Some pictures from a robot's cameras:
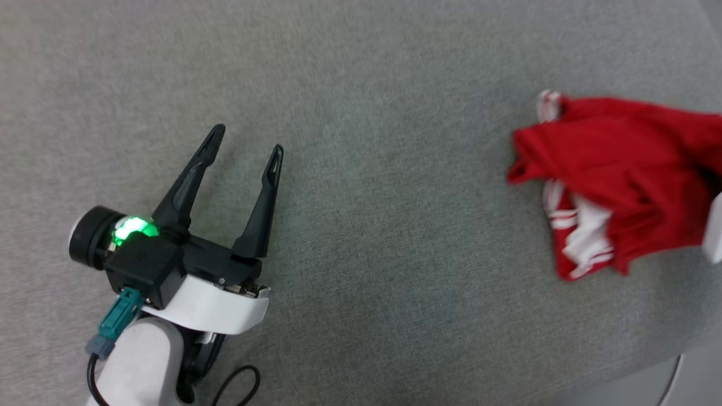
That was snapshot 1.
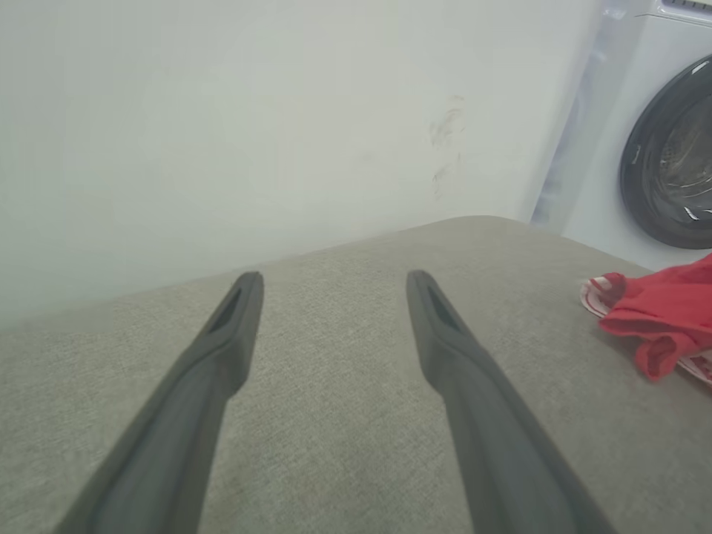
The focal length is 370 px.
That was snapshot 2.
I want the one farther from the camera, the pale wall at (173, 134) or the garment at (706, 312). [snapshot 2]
the pale wall
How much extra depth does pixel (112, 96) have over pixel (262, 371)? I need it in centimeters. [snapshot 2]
~12.3 centimeters
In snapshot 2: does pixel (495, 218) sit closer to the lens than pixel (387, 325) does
no
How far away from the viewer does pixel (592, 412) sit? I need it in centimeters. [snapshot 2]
~22.4 centimeters
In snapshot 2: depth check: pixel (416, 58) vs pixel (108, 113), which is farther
pixel (416, 58)
